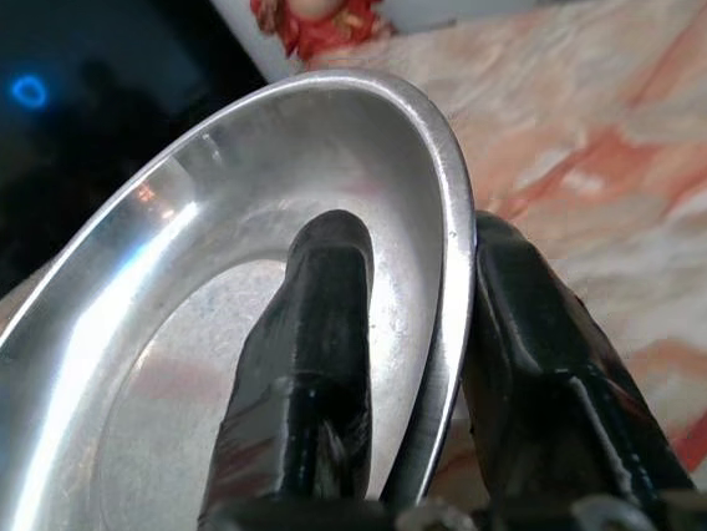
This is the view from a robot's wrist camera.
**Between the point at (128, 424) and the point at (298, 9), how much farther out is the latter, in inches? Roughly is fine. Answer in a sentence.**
The depth of the point at (298, 9) exceeds that of the point at (128, 424) by 33 inches.

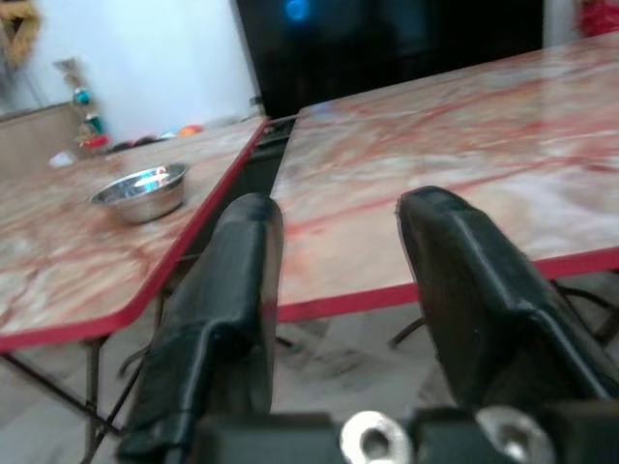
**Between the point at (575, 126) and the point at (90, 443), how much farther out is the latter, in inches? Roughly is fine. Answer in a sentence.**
The depth of the point at (90, 443) exceeds that of the point at (575, 126) by 14 inches.

